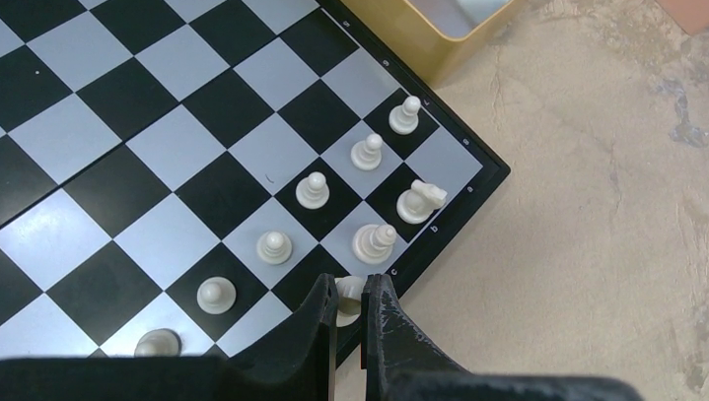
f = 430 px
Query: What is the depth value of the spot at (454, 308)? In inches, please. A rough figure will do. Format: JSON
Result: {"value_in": 9}
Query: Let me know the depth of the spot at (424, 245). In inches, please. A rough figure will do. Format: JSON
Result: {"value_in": 8}
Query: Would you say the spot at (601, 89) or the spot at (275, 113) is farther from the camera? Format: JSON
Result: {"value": "spot at (601, 89)"}
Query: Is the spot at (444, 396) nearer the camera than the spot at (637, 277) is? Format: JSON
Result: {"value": true}
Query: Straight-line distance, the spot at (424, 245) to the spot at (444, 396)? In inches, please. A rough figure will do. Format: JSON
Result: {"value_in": 7}
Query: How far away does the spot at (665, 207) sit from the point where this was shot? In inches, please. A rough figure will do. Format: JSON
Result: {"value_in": 11}
